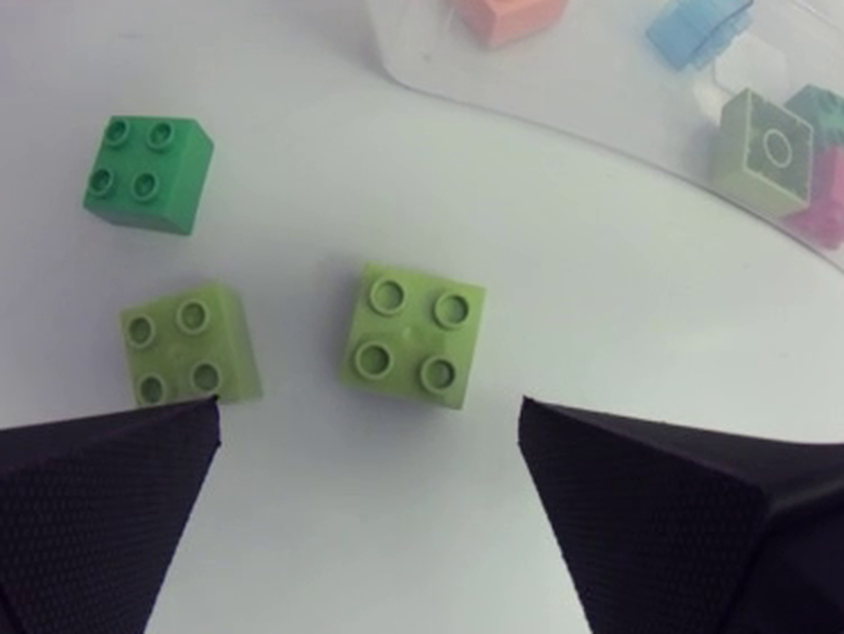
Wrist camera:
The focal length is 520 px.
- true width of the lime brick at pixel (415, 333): 31 mm
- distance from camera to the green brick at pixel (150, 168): 138 mm
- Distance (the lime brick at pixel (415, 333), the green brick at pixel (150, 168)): 89 mm
